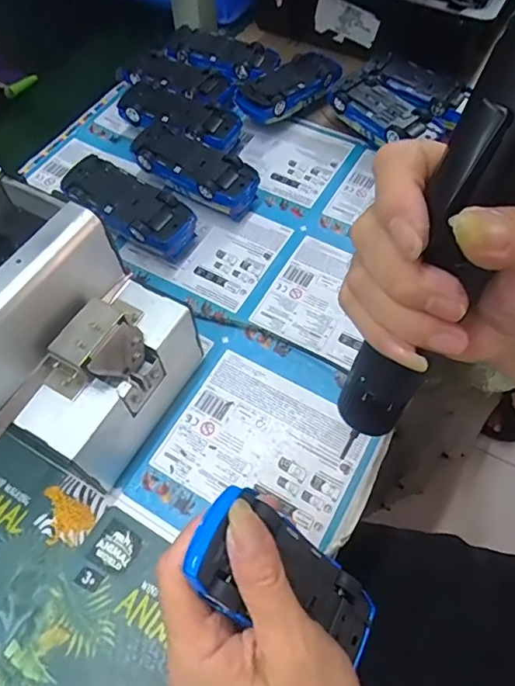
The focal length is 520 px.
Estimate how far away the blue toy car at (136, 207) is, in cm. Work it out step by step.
Edges: (66, 173), (193, 240)
Physical span ≈ 13.4 cm
Span in the image = √((193 - 66)² + (240 - 173)²) = 144 px
Depth = focal length · physical span / span in the image = 520 · 13.4 / 144 = 48.4 cm
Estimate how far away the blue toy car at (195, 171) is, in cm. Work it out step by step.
Edges: (133, 140), (255, 199)
Physical span ≈ 13.4 cm
Span in the image = √((255 - 133)² + (199 - 140)²) = 136 px
Depth = focal length · physical span / span in the image = 520 · 13.4 / 136 = 51.2 cm
